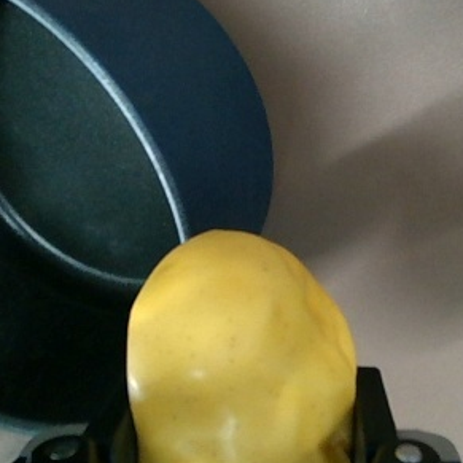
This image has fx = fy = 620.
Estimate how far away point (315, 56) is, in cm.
22.6
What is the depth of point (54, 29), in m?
0.153
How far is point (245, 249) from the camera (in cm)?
14.3
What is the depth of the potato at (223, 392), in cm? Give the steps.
Physical size ≈ 5.1 cm
Edges: (128, 392), (355, 392)
Size in pixels = 355 − 128 = 227 px
Depth = focal length × physical size ÷ size in pixels = 620 × 5.1 ÷ 227 = 13.9 cm
